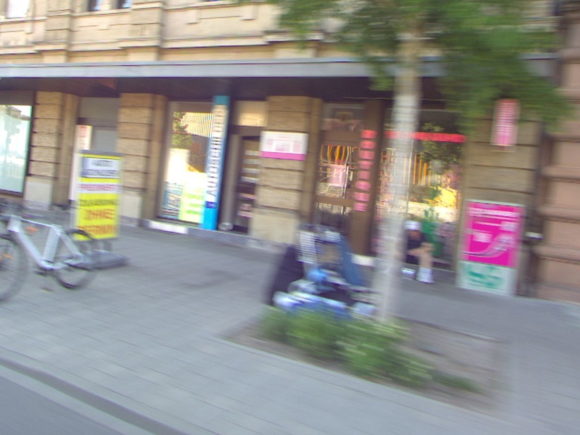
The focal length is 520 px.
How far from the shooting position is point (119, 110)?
13.0m

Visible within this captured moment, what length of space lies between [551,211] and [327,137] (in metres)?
4.14

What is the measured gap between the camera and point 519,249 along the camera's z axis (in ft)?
30.0

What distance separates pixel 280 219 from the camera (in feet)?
35.2

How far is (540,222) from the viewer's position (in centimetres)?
910

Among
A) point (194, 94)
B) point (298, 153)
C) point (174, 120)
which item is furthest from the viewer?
point (174, 120)

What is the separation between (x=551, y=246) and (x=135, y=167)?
8.53 m

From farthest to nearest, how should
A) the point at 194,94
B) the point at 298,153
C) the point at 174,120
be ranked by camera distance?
the point at 174,120 > the point at 194,94 > the point at 298,153

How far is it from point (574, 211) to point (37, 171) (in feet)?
39.7

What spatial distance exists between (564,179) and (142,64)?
7.62 meters

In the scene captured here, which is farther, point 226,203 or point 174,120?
point 174,120

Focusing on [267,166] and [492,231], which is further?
[267,166]

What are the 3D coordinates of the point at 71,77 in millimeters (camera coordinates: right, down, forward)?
(-4738, -2940, 10755)

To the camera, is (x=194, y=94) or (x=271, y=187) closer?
(x=271, y=187)

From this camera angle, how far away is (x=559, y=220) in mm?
9002

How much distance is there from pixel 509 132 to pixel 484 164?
3.01 feet

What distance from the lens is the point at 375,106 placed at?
10220mm

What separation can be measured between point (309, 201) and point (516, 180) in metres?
3.67

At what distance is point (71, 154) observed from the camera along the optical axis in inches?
532

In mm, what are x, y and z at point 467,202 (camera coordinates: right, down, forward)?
(3055, -260, 9708)

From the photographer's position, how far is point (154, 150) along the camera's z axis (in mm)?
12250

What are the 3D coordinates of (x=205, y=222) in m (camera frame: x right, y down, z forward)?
(-1.92, 0.10, 11.61)

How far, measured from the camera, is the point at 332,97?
10555 millimetres
